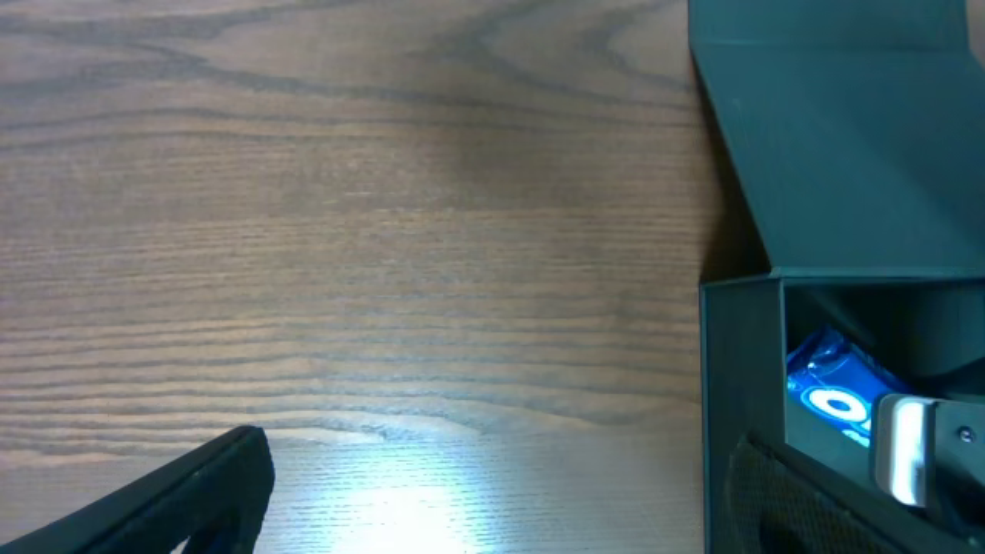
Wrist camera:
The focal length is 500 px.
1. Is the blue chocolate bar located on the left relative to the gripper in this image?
No
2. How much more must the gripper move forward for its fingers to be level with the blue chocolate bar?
15.9 cm
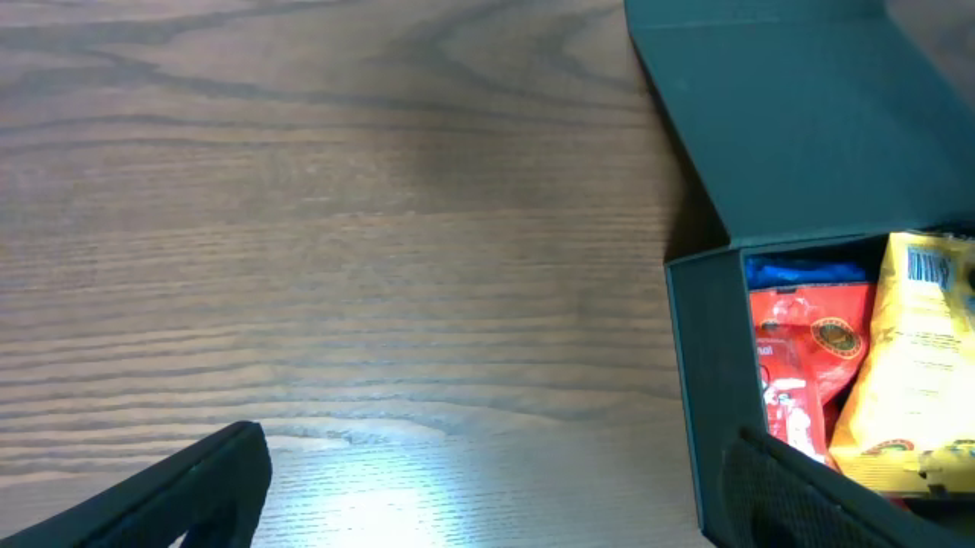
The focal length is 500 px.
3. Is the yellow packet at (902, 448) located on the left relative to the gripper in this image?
No
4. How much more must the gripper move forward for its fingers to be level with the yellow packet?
14.2 cm
